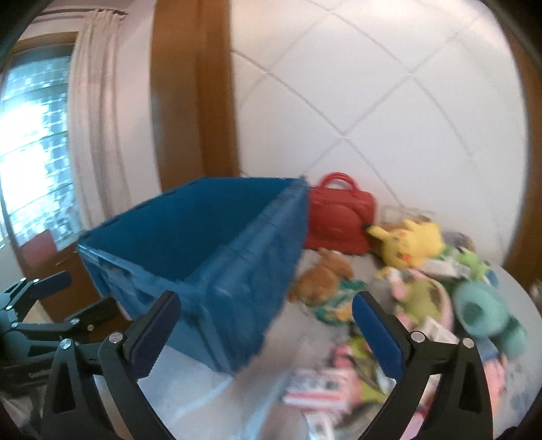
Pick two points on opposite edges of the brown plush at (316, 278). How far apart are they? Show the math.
True span ≈ 10.0 cm
Edge pixels: (306, 270), (336, 293)
Span in the image = √((336 − 306)² + (293 − 270)²) = 38 px
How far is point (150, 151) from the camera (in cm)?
107.3
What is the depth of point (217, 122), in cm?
73.3
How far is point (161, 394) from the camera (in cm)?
30.3
